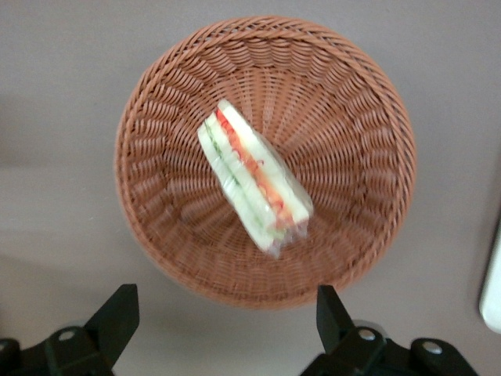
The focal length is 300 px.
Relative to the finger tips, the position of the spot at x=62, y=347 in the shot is lower.
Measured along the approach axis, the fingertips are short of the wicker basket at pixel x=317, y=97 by 0.169 metres.
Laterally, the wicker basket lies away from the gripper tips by 0.079 metres right.
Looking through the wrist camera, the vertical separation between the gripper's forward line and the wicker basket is 0.123 metres up.
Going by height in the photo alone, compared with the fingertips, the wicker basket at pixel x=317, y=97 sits higher.
